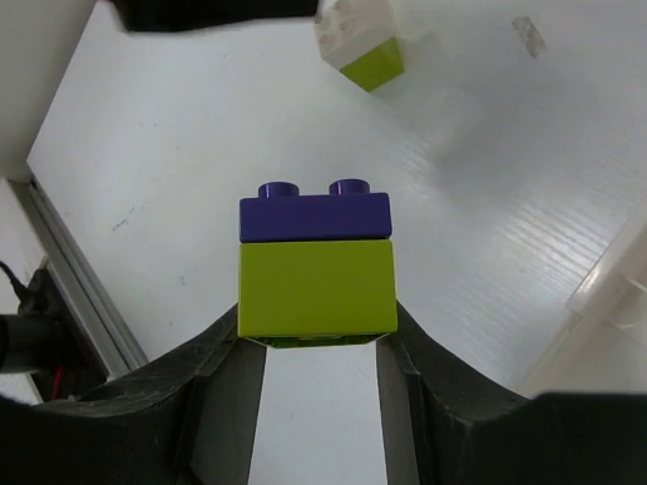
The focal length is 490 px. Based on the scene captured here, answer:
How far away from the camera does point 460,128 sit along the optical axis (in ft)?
1.01

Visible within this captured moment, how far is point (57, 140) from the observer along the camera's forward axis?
25.34 inches

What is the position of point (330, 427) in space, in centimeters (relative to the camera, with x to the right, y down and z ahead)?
(0.5, 12.6, 33.5)

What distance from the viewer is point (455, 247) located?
11.77 inches

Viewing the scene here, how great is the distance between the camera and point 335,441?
330mm

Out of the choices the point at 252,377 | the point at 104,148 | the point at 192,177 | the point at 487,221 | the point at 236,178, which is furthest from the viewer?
the point at 104,148

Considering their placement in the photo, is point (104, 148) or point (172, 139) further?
point (104, 148)

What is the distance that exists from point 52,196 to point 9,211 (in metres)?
0.10

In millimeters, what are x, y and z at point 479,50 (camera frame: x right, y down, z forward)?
(99, -122, 308)

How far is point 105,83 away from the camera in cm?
59.0

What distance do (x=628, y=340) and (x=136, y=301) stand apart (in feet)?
1.38

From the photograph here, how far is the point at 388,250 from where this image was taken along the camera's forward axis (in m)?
0.10

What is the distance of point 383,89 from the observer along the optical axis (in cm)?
34.8

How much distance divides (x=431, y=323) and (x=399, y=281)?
0.04m

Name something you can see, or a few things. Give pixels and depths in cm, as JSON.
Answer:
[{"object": "purple brick", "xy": [315, 212], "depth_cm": 10.3}, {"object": "yellow-green brick", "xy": [317, 288], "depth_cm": 9.9}]

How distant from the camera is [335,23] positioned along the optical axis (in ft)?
1.00

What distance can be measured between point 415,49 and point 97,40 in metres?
0.46

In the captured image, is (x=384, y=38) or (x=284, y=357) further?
(x=284, y=357)
